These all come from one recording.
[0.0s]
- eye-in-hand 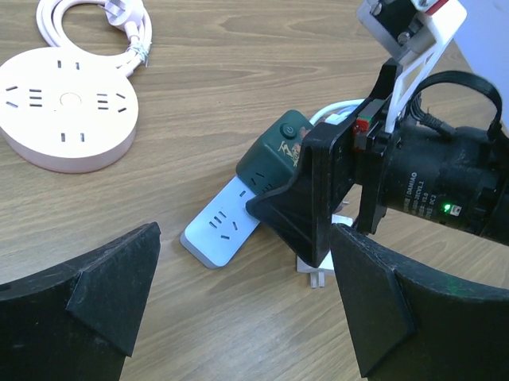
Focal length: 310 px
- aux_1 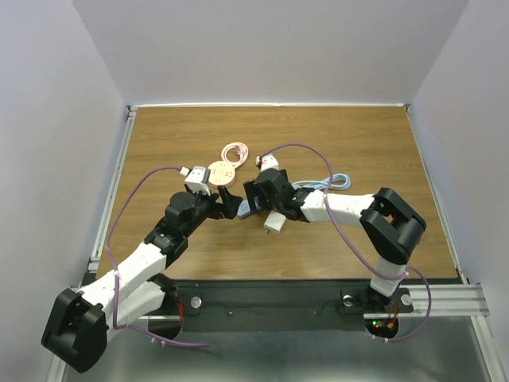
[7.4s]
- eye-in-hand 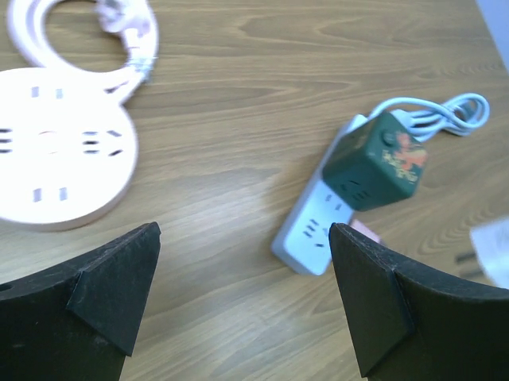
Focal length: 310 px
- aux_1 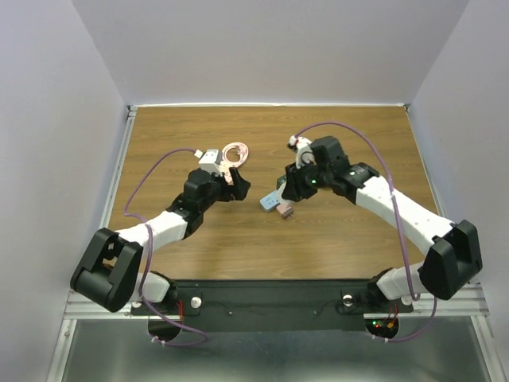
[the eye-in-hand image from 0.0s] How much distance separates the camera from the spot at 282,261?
About 30 cm.
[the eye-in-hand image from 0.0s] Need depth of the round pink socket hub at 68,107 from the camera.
About 24 cm.
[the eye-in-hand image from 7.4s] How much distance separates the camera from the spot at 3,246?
About 19 cm.
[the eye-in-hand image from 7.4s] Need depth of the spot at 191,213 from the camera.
About 24 cm.
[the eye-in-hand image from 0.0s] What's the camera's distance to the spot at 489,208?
About 16 cm.
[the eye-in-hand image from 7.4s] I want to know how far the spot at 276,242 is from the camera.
About 26 cm.
